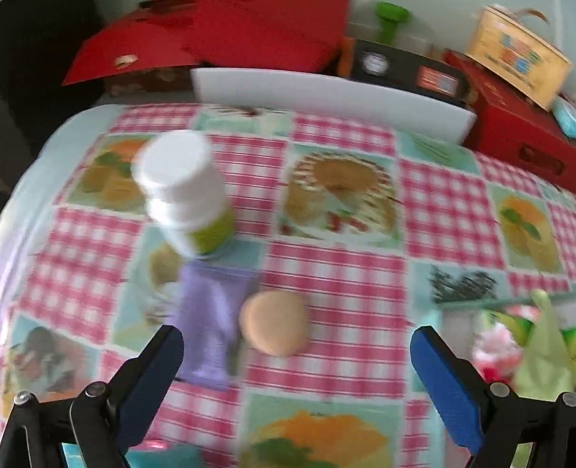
### How far does the surface at (139, 340) lie from the point of view of this shot? Give it in cm.
Approximately 20.2 centimetres.

### Next, the distance between the surface at (317, 53) and the surface at (258, 260). Give it in cm.
The distance is about 27.7 centimetres.

### For the surface at (317, 53) and the surface at (232, 300), whose distance to the camera is larger?
That would be the surface at (317, 53).

### Which is farther out, the surface at (225, 401) or the surface at (258, 260)?
The surface at (258, 260).

### quick q: the surface at (228, 174) under 20 centimetres from the cam?
No.

### For this image, determine the depth of the surface at (255, 395). Give it in cm.
The camera is 18.5 centimetres from the surface at (255, 395).

### For the log: distance between the surface at (225, 401) and the surface at (139, 340)? Give it in cm.
It comes to 8.6 centimetres.

### Based on this photo, what's the distance between the surface at (232, 300) and the surface at (255, 395)? Give it in cm.
Close to 7.4 centimetres.

